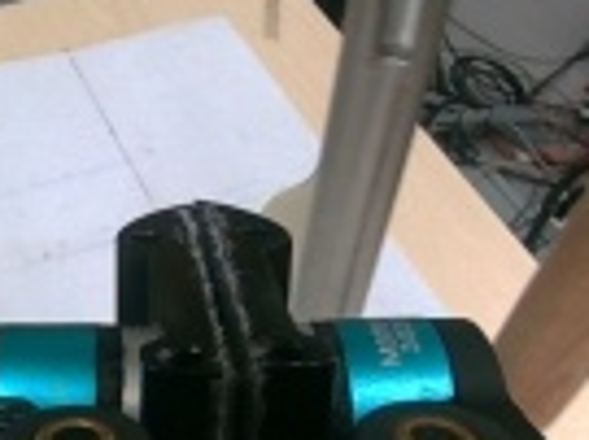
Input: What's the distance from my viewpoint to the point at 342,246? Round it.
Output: 23 centimeters
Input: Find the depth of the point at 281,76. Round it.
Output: 74 centimeters
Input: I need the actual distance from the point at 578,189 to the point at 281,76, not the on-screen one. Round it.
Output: 94 centimeters
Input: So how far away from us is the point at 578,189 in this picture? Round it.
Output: 157 centimeters
